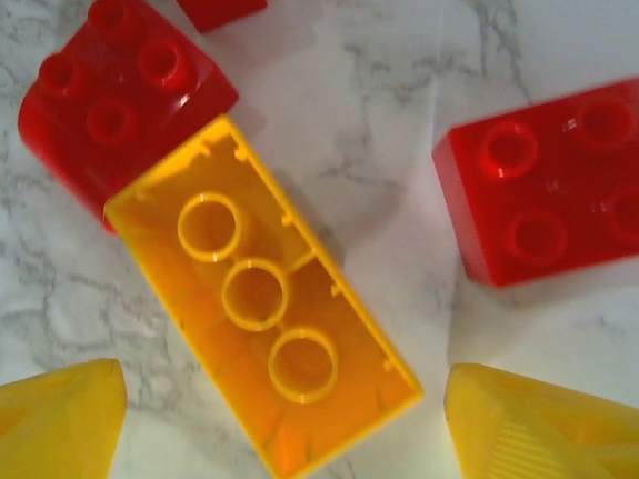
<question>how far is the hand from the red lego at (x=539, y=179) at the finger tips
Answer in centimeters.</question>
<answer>6.4 cm.</answer>
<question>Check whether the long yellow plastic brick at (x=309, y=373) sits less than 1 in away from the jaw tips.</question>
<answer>Yep</answer>
